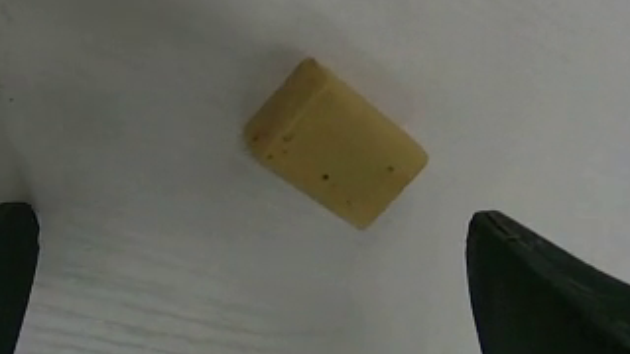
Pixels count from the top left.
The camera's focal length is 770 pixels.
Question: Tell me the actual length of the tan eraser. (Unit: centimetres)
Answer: ~3.4 centimeters

